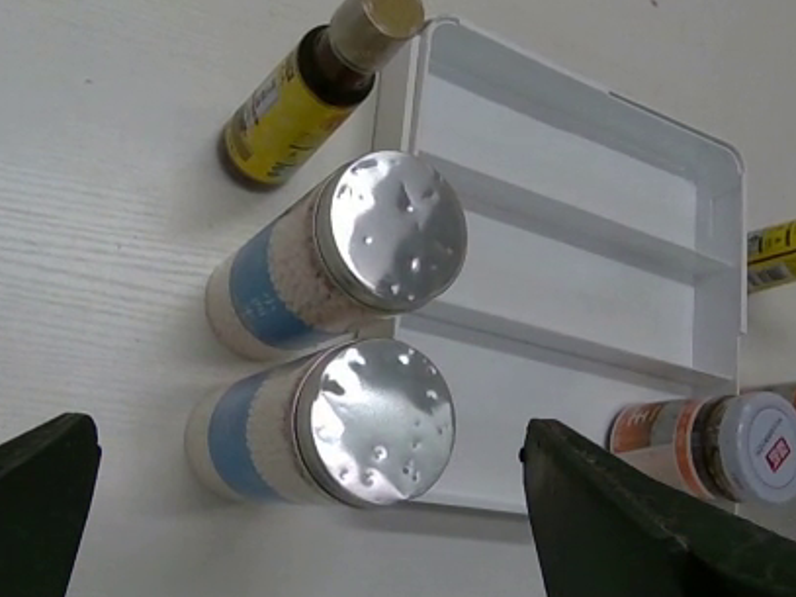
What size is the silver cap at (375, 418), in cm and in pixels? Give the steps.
Physical size ≈ 5.5 cm
Endpoints: (375, 339), (375, 505)
Size in the image = 505 − 339 = 166 px
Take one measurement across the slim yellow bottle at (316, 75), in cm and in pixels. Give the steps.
Physical size ≈ 3.6 cm
Endpoints: (290, 51), (353, 110)
Size in the image = √((353 − 290)² + (110 − 51)²) = 86 px
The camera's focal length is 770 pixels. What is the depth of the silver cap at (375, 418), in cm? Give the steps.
Depth = focal length × physical size ÷ size in the image = 770 × 5.5 ÷ 166 = 25.5 cm
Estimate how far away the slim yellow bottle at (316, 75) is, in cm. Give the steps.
Depth = focal length × physical size ÷ size in the image = 770 × 3.6 ÷ 86 = 32.2 cm
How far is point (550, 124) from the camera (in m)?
0.51
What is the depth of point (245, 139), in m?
0.38
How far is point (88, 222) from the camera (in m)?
0.37
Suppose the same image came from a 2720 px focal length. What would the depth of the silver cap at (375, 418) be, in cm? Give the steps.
Depth = focal length × physical size ÷ size in the image = 2720 × 5.5 ÷ 166 = 90.1 cm
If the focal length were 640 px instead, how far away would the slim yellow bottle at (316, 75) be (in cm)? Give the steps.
Depth = focal length × physical size ÷ size in the image = 640 × 3.6 ÷ 86 = 26.8 cm
